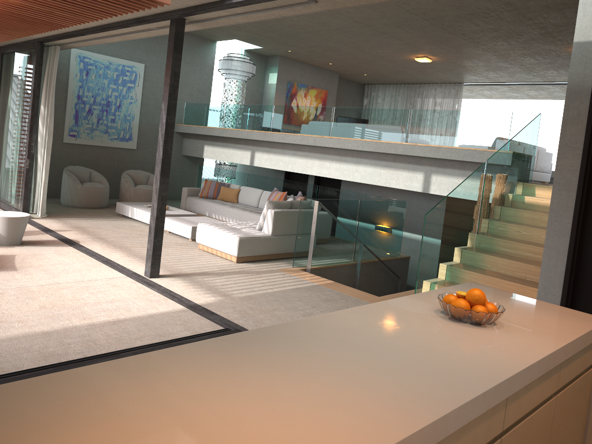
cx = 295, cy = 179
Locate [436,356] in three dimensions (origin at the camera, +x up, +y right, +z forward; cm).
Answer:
(-68, 54, 195)

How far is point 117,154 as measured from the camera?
39.6 feet

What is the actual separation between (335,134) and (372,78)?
7905mm

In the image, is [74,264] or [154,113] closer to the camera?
[74,264]

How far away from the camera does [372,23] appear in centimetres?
1010

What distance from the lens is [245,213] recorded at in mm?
9542

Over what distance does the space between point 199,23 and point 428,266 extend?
3770mm

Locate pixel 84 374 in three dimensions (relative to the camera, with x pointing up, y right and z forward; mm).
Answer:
(-568, -613, 1483)

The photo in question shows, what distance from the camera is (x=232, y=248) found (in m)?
7.01

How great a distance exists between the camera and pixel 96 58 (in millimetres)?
11429

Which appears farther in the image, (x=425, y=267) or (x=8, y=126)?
(x=8, y=126)

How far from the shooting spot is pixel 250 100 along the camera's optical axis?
14.7 m

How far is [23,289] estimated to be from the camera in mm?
4958

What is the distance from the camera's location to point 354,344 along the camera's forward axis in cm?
198

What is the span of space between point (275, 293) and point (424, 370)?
13.4 ft

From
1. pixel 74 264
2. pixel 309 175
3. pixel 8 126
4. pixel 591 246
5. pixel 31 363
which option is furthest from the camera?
pixel 309 175

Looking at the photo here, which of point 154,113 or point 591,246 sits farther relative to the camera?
point 154,113

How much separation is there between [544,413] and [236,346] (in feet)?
4.71

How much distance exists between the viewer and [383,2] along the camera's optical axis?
4.30 meters

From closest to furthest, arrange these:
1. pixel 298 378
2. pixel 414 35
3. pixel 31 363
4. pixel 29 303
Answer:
pixel 298 378 < pixel 31 363 < pixel 29 303 < pixel 414 35

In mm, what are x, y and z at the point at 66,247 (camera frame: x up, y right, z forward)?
(-919, -3095, 6899)

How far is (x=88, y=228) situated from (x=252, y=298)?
4065 mm

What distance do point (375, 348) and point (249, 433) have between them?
0.80m
